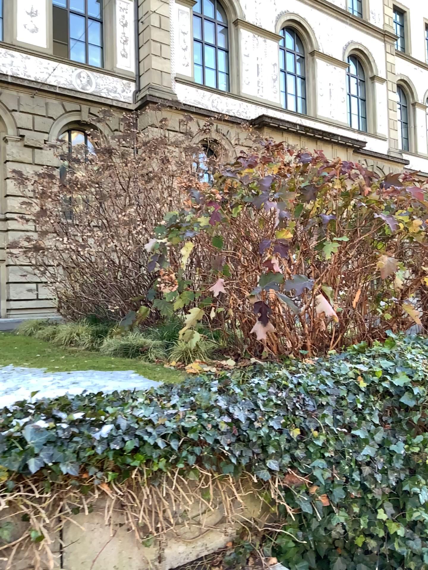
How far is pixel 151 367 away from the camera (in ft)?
13.5

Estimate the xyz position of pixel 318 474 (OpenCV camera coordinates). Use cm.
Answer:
(44, 82, 198)

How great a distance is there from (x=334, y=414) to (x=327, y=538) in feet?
1.71

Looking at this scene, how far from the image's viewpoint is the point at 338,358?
2.72 meters

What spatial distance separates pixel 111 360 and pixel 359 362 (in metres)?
2.68

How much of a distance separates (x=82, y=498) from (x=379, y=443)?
1.37 metres

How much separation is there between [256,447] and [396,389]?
0.98 metres

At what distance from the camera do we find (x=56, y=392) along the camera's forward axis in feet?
7.45

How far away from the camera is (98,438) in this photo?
1.62 meters

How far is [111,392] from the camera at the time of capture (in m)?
2.22

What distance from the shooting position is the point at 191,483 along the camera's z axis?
1812 mm

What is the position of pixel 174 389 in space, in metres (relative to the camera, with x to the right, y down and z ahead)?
(-0.18, 0.52, 2.23)

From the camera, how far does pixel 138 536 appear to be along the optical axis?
1.72 meters

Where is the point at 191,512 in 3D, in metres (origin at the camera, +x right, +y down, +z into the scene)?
(-0.08, 0.90, 1.83)

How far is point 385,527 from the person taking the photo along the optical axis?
2.14 m

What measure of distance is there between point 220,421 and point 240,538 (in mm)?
508

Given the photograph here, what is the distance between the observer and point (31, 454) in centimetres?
151
